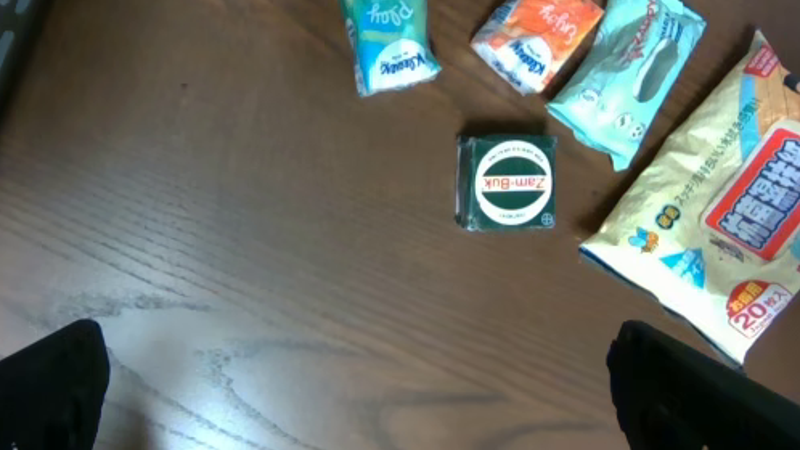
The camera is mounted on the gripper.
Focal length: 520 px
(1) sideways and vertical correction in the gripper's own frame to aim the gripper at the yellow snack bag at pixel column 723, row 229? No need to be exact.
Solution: 25 centimetres to the right / 12 centimetres down.
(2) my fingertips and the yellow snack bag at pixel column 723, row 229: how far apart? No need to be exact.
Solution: Roughly 35 centimetres.
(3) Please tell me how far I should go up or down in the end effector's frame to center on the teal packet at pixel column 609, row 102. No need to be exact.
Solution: 4 centimetres down.
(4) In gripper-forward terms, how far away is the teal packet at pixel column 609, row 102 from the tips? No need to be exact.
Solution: Roughly 25 centimetres.
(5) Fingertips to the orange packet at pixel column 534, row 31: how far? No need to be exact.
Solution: Roughly 29 centimetres.
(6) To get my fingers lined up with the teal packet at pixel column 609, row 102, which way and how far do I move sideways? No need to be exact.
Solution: 17 centimetres to the right.
